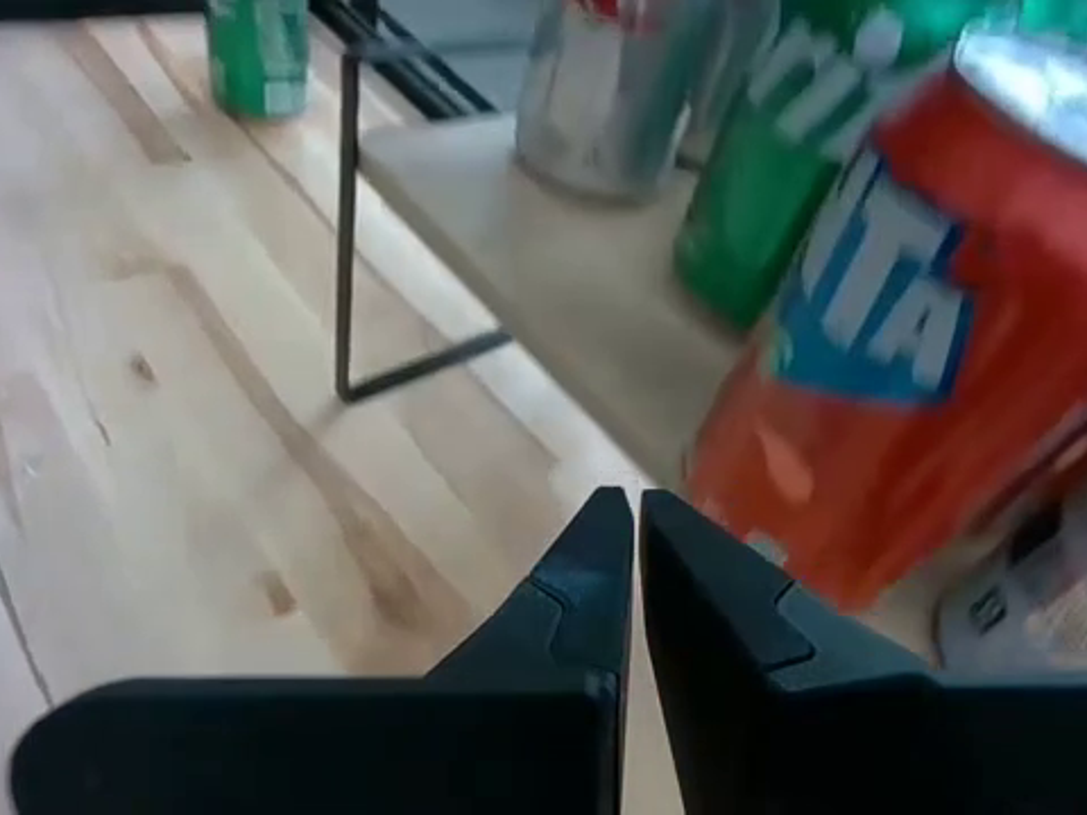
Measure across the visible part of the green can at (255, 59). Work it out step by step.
Actual size ~ 6.4 cm
Edge pixels: (209, 59), (306, 59)
Size in the image = 306 - 209 = 97 px
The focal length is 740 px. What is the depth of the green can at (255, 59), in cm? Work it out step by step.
Depth = focal length * actual size / size in the image = 740 * 6.4 / 97 = 48.8 cm
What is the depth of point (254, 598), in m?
0.301
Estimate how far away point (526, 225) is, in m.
0.272
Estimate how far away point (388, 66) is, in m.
0.615
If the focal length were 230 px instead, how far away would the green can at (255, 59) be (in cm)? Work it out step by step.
Depth = focal length * actual size / size in the image = 230 * 6.4 / 97 = 15.2 cm
